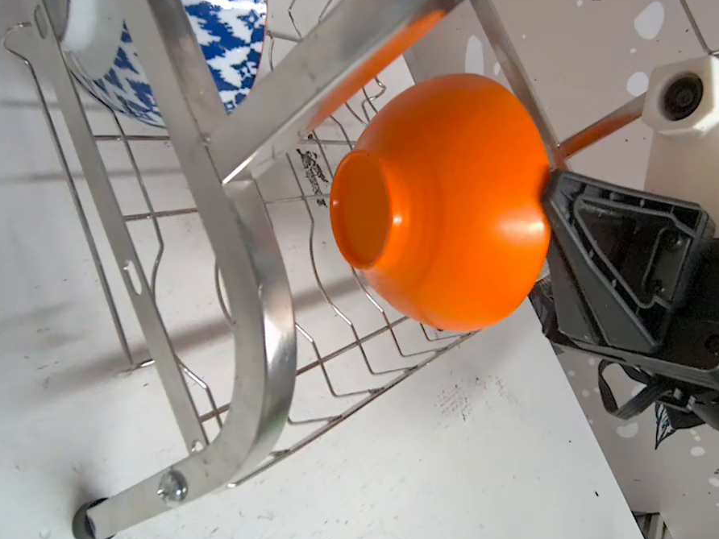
### To reach the orange bowl at <440, 226>, does the steel dish rack at <279, 304> need to go left or right, judging by the image?
right

### To be at the orange bowl at <440, 226>, must the steel dish rack at <279, 304> go farther from the camera or closer to it?
farther

### Is the orange bowl at <440, 226> less than 4 centimetres wide from edge to edge?
No.

